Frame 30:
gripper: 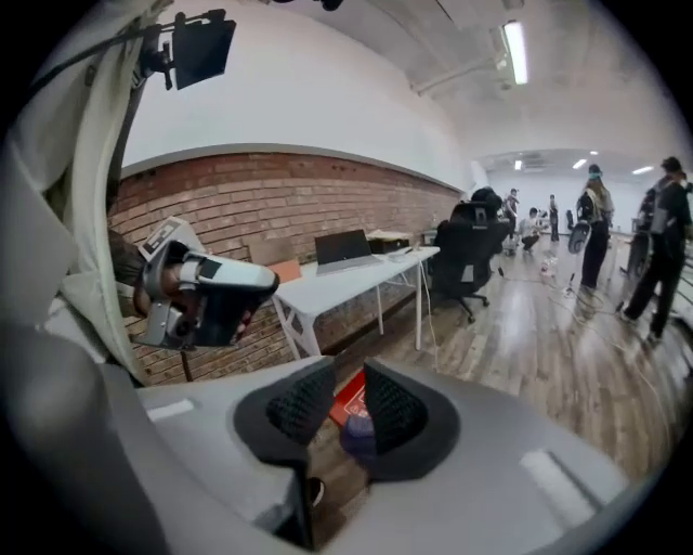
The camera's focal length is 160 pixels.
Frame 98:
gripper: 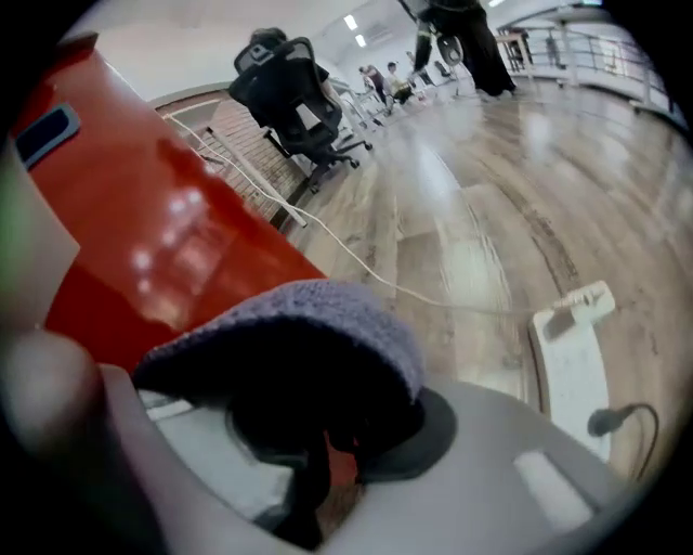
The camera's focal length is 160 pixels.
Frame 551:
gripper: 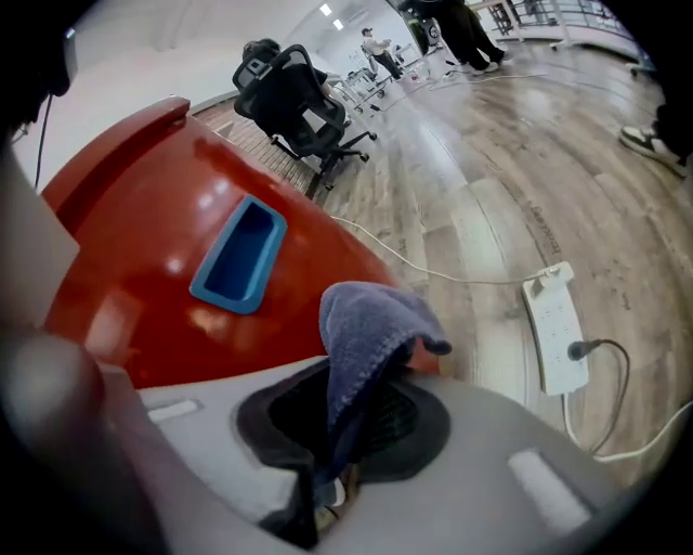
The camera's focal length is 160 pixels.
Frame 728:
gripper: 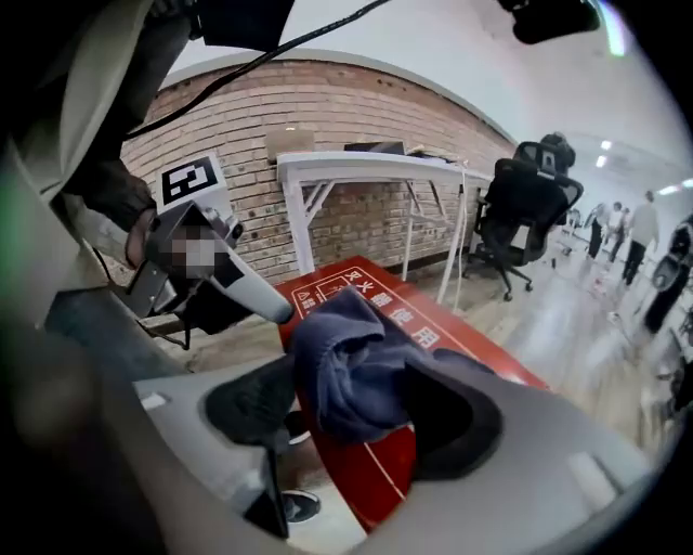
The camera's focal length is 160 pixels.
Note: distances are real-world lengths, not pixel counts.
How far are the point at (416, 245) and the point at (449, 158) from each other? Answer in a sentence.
The direct distance between the point at (416, 245) and the point at (449, 158) works out to 797 millimetres.
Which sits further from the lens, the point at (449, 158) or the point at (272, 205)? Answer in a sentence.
Of the point at (272, 205) and the point at (449, 158), the camera is farther from the point at (272, 205).
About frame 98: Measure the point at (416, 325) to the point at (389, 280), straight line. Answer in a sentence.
The point at (416, 325) and the point at (389, 280) are 121 millimetres apart.
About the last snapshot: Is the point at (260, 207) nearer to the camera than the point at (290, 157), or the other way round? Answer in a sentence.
Looking at the point at (290, 157) and the point at (260, 207), what sits nearer the lens is the point at (290, 157).
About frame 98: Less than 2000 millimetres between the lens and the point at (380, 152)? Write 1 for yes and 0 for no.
1
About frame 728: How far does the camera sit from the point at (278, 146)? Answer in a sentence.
The camera sees the point at (278, 146) at a depth of 517 millimetres.
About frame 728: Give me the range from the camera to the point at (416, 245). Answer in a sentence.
The point at (416, 245) appears at a camera distance of 1313 millimetres.
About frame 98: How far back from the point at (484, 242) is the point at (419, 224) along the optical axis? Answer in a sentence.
The extra depth of the point at (419, 224) over the point at (484, 242) is 127 millimetres.
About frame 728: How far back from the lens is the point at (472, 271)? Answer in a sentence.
The point at (472, 271) appears at a camera distance of 1298 millimetres.
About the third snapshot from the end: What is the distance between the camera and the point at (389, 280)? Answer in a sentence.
The point at (389, 280) appears at a camera distance of 357 millimetres.
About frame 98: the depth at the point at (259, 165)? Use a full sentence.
The camera's distance to the point at (259, 165) comes out to 1194 millimetres.
